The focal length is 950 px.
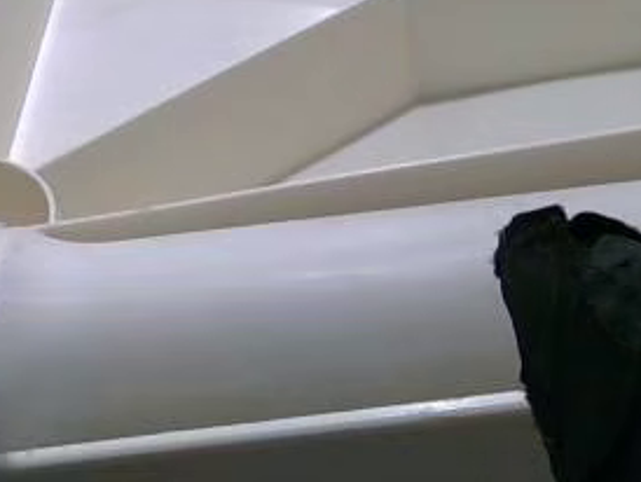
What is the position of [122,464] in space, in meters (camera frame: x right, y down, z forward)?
(-0.029, 0.032, 0.139)

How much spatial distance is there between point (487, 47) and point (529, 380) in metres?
0.142

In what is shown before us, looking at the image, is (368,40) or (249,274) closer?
(249,274)

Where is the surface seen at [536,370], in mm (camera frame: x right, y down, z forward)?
(21, 13, 102)

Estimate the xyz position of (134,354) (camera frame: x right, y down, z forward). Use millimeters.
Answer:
(-27, 17, 140)

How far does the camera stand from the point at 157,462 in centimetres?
13.8

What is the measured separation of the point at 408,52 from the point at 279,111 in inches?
1.41

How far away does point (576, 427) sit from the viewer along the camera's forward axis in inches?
3.71

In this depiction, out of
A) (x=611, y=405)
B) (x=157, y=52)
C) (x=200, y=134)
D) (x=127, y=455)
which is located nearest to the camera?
(x=611, y=405)

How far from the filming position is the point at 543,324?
0.328 ft

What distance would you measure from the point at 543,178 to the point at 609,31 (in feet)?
0.256

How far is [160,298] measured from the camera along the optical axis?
144mm

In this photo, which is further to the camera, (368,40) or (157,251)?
(368,40)

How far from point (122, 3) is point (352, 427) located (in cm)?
21.8

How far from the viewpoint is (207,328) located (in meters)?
0.141

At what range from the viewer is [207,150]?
0.685 feet

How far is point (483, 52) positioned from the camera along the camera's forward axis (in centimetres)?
23.3

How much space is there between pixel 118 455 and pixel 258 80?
0.329 ft

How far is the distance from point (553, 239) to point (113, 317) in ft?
0.228

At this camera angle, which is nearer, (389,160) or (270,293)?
(270,293)

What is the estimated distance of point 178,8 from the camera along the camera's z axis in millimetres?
303

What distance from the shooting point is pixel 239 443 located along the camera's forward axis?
136 mm

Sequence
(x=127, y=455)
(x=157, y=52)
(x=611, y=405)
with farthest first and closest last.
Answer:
(x=157, y=52)
(x=127, y=455)
(x=611, y=405)
